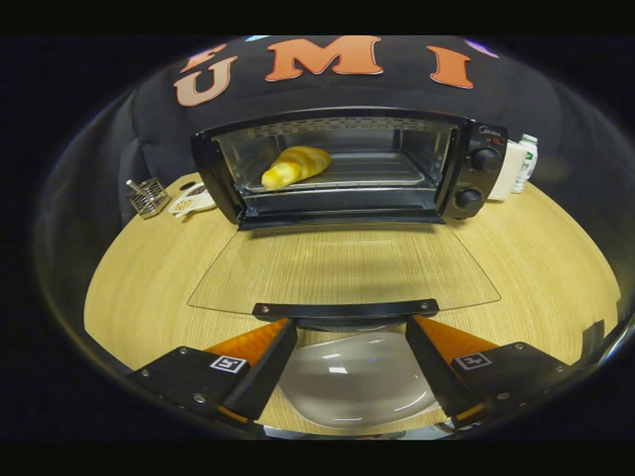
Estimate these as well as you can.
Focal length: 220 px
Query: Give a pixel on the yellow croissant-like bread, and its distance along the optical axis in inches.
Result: [296, 166], 10.1 inches
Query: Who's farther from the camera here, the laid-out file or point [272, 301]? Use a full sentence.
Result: I can't see the laid-out file here.
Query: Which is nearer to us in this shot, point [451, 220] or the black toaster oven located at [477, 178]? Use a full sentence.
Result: Out of point [451, 220] and the black toaster oven located at [477, 178], closest to the camera is the black toaster oven located at [477, 178].
